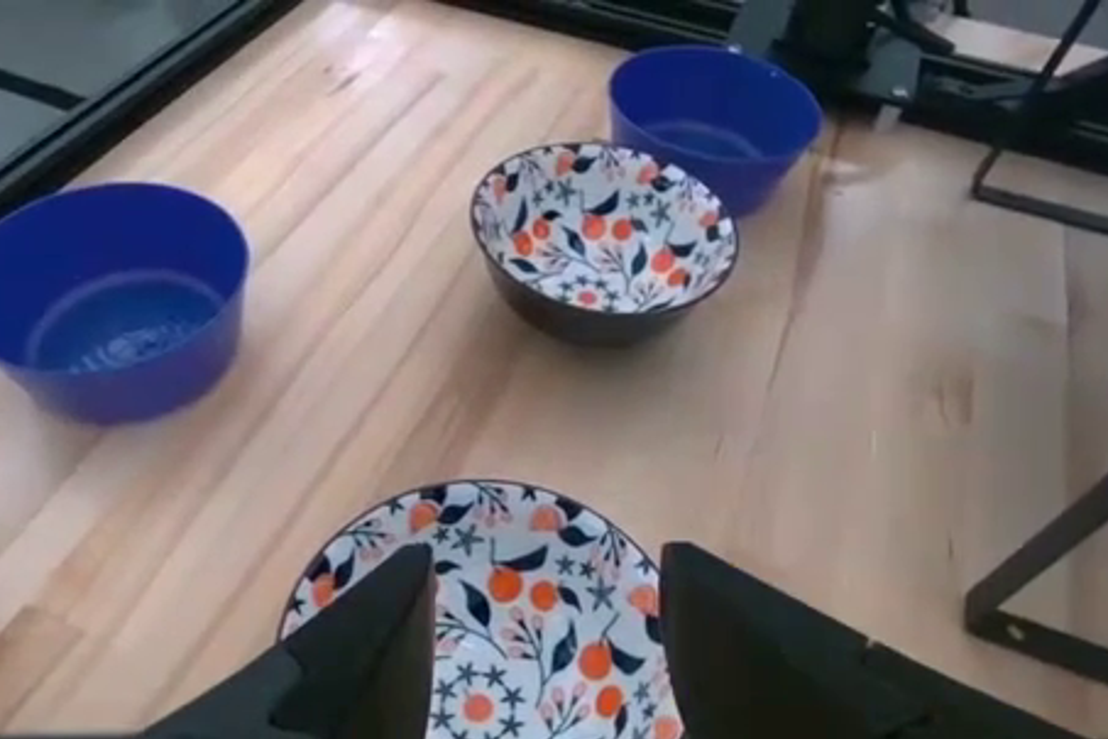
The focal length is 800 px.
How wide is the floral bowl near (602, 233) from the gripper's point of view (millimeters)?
Something like 116 millimeters.
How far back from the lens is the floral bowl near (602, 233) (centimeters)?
Approximately 39.8 centimeters.
